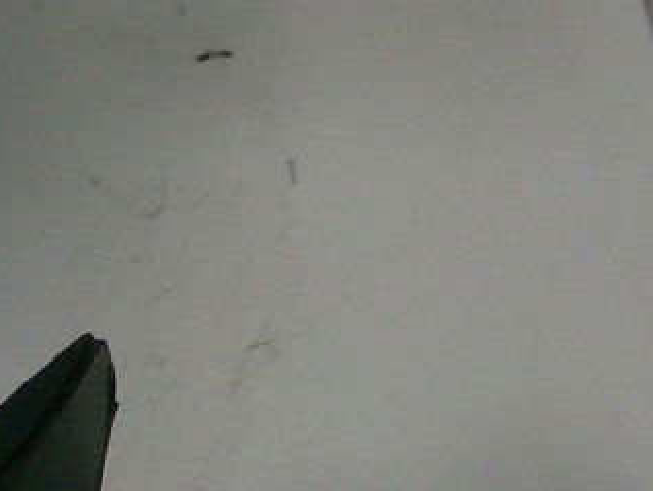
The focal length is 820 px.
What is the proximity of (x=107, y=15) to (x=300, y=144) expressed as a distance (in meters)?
0.090

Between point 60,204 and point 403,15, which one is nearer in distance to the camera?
point 60,204

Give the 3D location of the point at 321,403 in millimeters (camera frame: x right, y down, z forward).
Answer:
(-2, 58, 310)

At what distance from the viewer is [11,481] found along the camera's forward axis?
82 mm

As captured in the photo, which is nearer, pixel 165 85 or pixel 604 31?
pixel 165 85

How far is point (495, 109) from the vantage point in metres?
0.373

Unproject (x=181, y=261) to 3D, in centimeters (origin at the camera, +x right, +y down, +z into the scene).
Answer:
(-5.2, 0.5, 29.8)

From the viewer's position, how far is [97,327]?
0.923 feet

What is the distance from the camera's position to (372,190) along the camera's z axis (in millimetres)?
337

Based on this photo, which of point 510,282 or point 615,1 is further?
point 615,1

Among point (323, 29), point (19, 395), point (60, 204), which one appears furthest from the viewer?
point (323, 29)

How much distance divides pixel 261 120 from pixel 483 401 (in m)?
0.145

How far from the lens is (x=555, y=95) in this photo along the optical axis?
1.279 feet

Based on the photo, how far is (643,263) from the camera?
0.389 m

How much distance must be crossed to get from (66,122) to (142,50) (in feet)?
0.138

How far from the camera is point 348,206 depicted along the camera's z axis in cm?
33.1

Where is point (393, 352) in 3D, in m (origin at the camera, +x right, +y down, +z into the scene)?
(0.026, 0.041, 0.326)

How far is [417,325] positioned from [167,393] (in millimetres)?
104

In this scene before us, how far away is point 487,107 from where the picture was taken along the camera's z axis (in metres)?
0.372

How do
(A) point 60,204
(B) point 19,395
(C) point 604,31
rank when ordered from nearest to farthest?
(B) point 19,395 < (A) point 60,204 < (C) point 604,31

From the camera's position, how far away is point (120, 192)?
29.4 centimetres

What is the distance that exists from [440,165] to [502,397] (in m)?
0.100

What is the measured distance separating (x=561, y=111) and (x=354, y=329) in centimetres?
15.6
